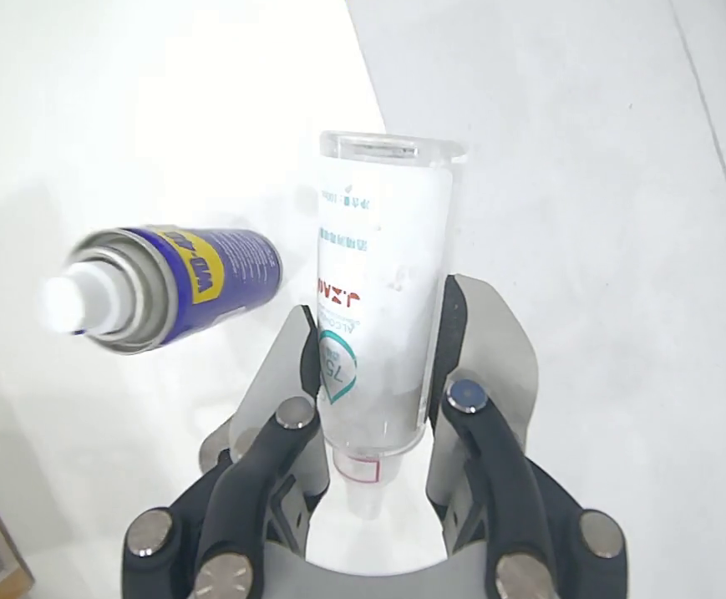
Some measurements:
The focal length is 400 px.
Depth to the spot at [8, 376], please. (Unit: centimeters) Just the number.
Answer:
28.6
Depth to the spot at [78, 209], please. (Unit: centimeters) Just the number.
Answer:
24.6
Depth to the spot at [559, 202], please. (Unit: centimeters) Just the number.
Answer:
69.8
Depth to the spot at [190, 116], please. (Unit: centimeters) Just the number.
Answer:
21.9
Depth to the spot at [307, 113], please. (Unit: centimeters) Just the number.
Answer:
20.5
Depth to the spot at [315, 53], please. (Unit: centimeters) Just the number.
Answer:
19.8
